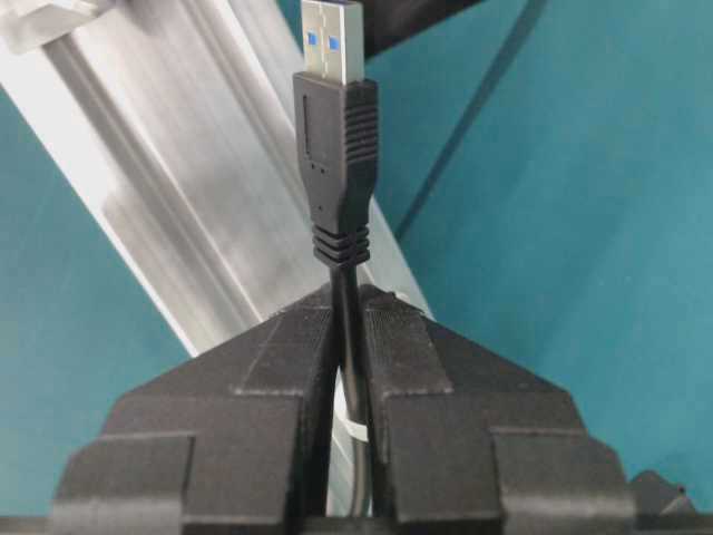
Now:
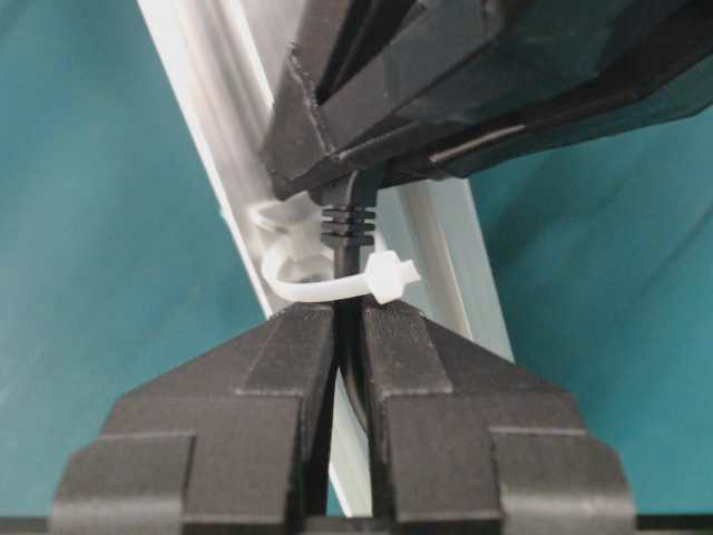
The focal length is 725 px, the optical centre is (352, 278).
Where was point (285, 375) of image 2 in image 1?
on the gripper
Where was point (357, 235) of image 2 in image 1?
moved
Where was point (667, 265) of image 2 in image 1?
[520, 38]
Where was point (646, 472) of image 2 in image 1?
[550, 286]
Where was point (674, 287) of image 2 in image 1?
[534, 63]
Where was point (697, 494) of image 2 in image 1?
[613, 306]
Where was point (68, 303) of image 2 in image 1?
out of view
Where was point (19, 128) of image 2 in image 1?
out of view
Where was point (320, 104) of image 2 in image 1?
moved
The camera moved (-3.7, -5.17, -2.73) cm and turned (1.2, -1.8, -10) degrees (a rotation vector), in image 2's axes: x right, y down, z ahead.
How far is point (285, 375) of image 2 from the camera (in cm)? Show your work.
Match in image 1: it moves with the camera, so can't triangulate
Depth: about 9.8 cm
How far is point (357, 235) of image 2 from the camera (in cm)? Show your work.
Match in image 1: it moved, so can't triangulate
Depth: about 13.1 cm
